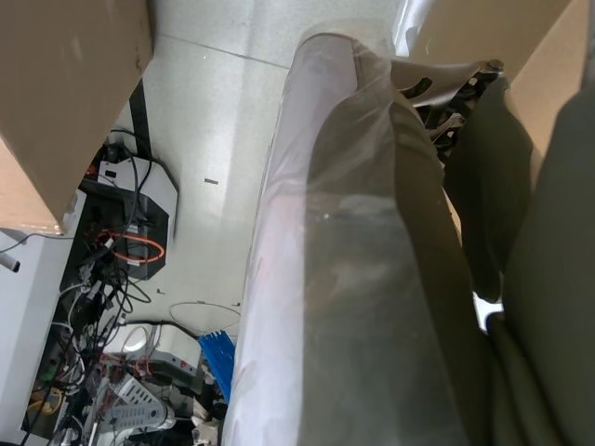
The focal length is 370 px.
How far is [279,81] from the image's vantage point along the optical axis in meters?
0.722

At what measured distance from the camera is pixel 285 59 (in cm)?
68.5

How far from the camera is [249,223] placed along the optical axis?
1218 millimetres

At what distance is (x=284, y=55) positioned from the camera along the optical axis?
677 mm
